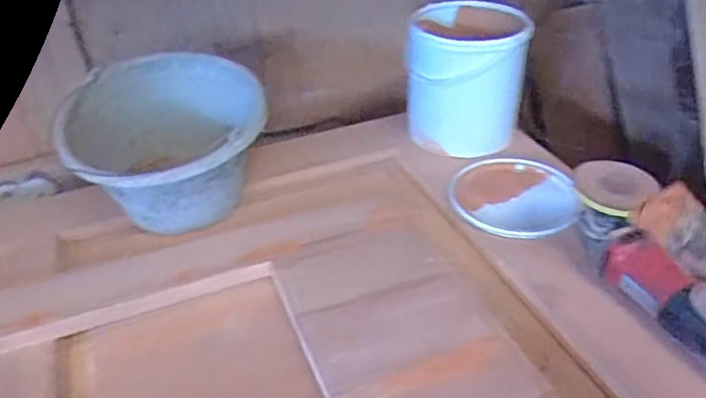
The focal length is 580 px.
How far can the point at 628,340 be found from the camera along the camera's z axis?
61.4 cm

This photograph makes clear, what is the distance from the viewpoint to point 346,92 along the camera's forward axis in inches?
55.87

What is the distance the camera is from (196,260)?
718 mm

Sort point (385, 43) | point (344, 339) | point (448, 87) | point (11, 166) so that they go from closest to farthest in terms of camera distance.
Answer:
point (344, 339), point (448, 87), point (11, 166), point (385, 43)

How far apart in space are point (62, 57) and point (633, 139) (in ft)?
4.233

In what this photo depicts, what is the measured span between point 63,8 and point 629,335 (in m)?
0.937

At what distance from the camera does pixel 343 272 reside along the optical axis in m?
0.699

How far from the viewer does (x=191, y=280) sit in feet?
2.320

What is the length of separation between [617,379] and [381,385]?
24.3 centimetres

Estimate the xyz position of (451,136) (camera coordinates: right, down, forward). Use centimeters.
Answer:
(15.6, -9.9, 92.7)

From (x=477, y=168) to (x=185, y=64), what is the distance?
0.459m

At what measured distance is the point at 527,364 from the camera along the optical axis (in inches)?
22.85

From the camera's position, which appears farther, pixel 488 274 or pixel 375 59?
pixel 375 59

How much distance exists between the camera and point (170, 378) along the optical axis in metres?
0.616

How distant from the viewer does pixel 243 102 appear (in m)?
0.865

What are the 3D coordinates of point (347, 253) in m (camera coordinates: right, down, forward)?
(-0.006, 0.068, 0.729)

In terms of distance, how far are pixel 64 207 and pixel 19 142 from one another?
0.262 meters

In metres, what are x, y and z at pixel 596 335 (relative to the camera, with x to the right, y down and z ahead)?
(0.260, 0.146, 0.626)

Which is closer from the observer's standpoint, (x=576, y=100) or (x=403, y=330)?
(x=403, y=330)

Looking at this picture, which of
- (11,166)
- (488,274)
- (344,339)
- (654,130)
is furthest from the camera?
(654,130)

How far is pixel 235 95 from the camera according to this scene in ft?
2.828

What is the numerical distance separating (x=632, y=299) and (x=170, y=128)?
2.228 ft

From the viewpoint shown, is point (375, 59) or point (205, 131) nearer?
point (205, 131)
